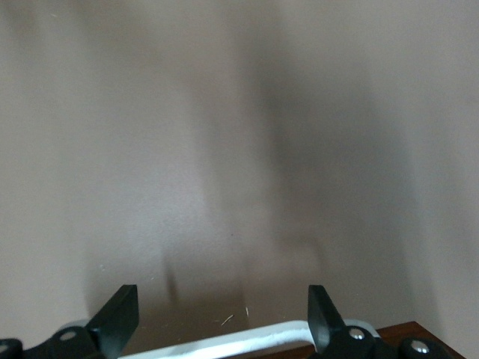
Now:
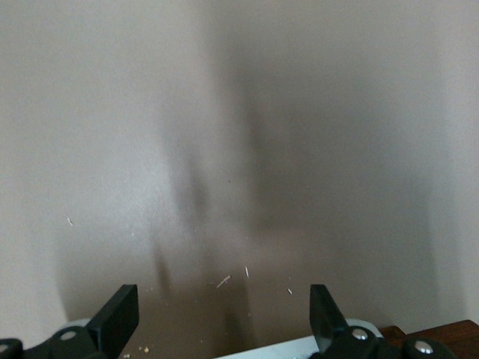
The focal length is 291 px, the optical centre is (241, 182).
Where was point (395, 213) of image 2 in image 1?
[375, 262]
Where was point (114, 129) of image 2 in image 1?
[140, 194]
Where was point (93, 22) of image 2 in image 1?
[127, 112]
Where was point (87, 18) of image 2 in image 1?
[123, 110]
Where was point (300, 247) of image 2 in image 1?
[293, 291]
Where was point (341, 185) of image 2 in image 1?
[327, 238]
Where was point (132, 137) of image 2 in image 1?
[154, 200]
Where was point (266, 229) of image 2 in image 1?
[264, 276]
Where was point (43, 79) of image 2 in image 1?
[88, 156]
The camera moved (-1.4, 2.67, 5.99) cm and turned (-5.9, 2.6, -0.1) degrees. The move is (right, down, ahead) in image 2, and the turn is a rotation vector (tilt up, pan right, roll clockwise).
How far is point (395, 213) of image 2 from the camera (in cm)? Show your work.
In image 1: (375, 262)
Lens distortion: small
With the camera's turn undone = (375, 262) rotated by (5.9, -2.6, 0.1) degrees = (356, 230)
Parallax in x = 356 - 395 = -39 px
Pixels from centre = 356 - 241 = 115 px
Depth = (focal length · move right - pixels from centre · move ahead) / parallax = (291 · (-1.4) - 115 · 5.99) / (-39) = (-407.4 - 688.85) / (-39) = -1096.25 / (-39) = 28.1 cm
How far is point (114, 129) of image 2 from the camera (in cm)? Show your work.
In image 1: (140, 194)
Lens distortion: small
With the camera's turn undone = (140, 194) rotated by (5.9, -2.6, 0.1) degrees = (125, 164)
Parallax in y = 164 - 129 = 35 px
Pixels from centre = 164 - 182 = -18 px
Depth = (focal length · move down - pixels from centre · move ahead) / parallax = (291 · 2.67 - (-18) · 5.99) / 35 = (776.97 - (-107.82)) / 35 = 884.79 / 35 = 25.3 cm
